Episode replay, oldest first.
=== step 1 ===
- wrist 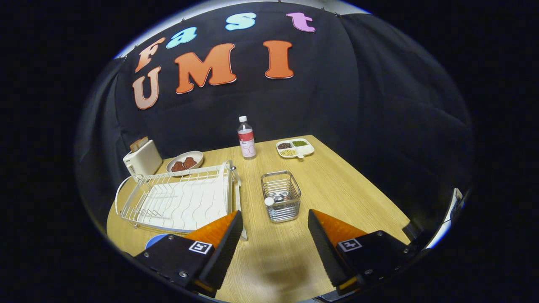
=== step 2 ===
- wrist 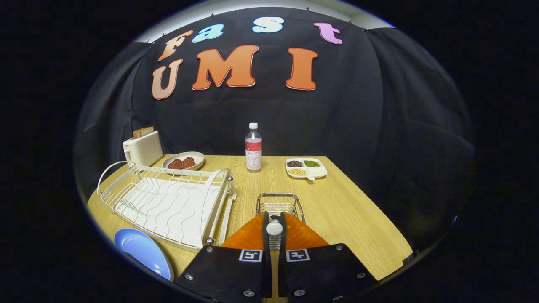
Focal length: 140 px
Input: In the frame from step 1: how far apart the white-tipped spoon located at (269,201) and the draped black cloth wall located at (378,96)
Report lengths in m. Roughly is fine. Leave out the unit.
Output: 0.82
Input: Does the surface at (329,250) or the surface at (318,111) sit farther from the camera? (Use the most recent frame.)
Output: surface at (318,111)
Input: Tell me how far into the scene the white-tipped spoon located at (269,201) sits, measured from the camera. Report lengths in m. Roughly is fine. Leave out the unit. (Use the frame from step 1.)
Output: 0.25
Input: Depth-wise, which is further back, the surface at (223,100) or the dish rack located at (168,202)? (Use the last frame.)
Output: surface at (223,100)
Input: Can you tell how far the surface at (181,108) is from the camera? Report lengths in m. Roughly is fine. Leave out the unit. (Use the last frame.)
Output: 0.61
